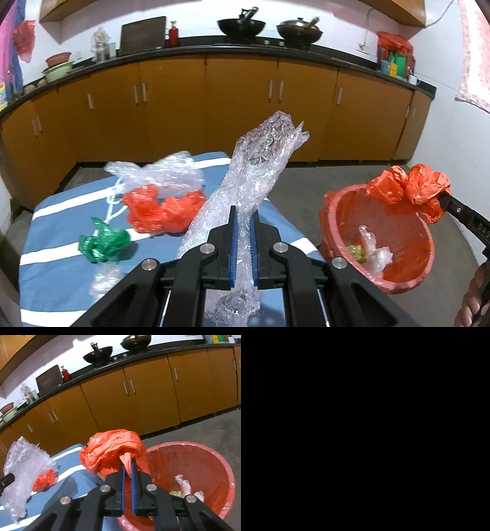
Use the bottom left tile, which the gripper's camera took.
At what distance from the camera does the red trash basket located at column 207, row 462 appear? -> 275 millimeters
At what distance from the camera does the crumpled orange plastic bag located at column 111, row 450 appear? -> 120 millimeters
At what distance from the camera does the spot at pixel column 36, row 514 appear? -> 263 millimeters
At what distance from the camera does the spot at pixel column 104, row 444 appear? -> 129 millimeters
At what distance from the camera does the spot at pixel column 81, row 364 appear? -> 1378 millimeters
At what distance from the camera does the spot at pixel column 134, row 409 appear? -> 1086 millimeters
